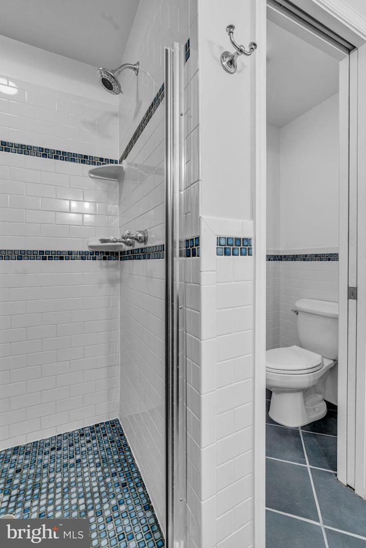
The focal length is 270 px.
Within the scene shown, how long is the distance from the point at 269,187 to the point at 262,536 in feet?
7.76

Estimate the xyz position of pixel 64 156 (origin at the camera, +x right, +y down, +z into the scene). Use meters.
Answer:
(-0.77, -0.76, 1.73)

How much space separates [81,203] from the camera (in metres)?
1.78

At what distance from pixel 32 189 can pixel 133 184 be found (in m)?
0.66

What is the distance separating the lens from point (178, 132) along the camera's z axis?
0.84m

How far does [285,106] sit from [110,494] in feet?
9.33

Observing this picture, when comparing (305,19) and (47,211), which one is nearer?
(305,19)

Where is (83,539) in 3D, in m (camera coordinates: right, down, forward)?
(-0.38, 1.01, 1.01)

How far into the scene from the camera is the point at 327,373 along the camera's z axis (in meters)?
1.97

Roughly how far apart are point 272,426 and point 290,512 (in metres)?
0.60

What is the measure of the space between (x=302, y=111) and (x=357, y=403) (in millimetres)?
2230

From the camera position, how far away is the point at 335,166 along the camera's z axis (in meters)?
2.05

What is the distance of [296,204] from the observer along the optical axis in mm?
2365

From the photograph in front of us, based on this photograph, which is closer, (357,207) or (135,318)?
(357,207)

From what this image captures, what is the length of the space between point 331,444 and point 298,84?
94.5 inches

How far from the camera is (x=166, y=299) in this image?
2.91 feet

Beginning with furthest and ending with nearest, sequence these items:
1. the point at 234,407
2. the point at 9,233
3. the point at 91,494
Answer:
the point at 9,233 > the point at 91,494 > the point at 234,407

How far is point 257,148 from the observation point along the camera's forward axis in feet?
2.81

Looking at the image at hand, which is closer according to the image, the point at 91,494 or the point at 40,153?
the point at 91,494

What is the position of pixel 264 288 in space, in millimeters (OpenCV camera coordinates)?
(269, 49, 880)

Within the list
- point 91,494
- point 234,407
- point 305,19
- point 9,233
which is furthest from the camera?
point 9,233

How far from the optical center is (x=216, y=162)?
2.61 ft

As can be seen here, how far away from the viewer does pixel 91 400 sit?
5.95 feet
